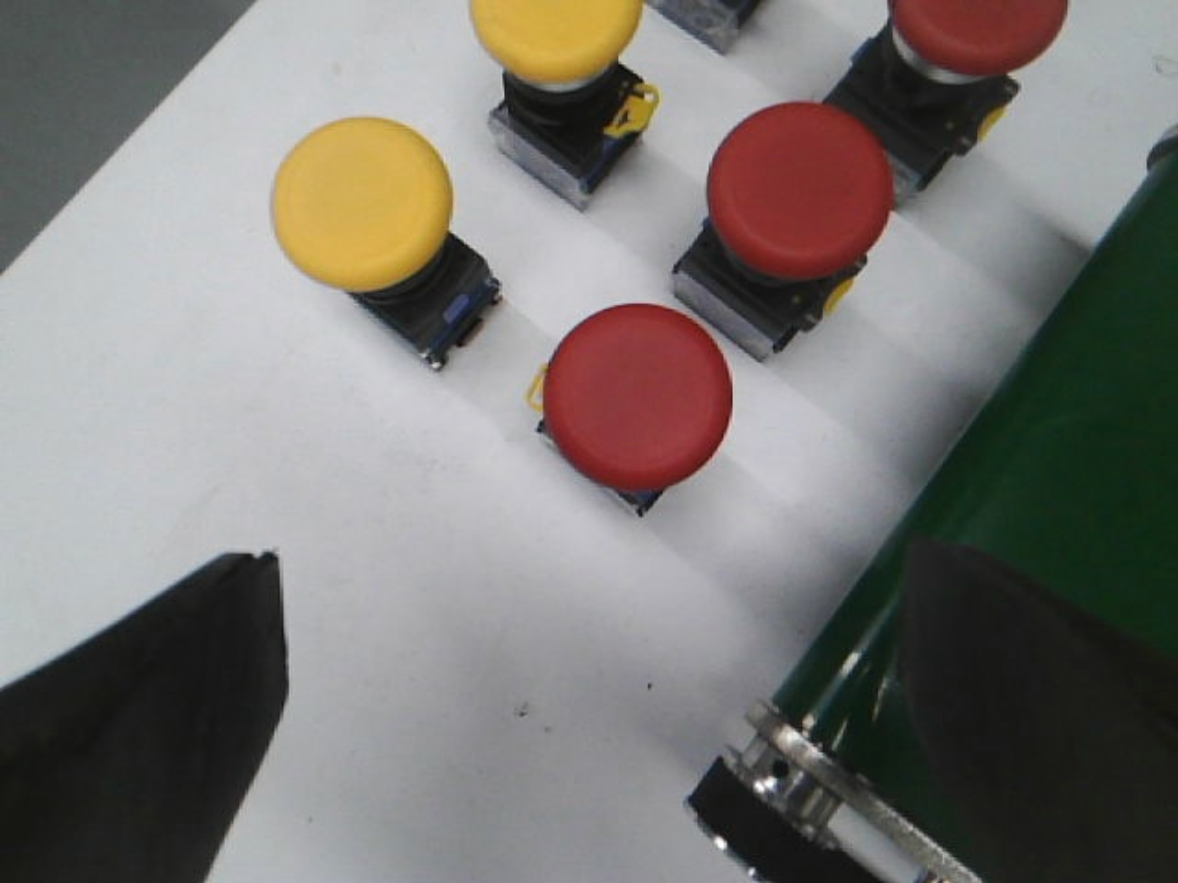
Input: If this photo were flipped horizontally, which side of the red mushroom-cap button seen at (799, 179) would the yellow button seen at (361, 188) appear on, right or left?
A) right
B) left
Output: A
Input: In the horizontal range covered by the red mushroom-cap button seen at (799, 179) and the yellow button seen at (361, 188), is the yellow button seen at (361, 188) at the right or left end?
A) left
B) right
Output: A
